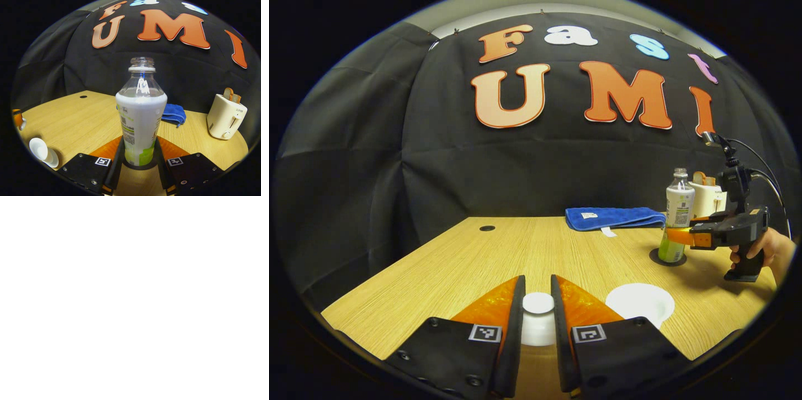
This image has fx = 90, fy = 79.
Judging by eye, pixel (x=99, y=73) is 520 mm from the camera.
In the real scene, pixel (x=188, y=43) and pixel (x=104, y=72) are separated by 492 mm, point to point.
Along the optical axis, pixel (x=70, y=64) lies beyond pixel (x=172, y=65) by 197 mm.
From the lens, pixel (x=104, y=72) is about 504 mm away.
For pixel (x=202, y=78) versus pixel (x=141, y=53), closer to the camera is pixel (x=202, y=78).
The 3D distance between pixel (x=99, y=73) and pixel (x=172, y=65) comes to 426 mm.
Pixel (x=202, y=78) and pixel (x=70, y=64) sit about 853 mm from each other.
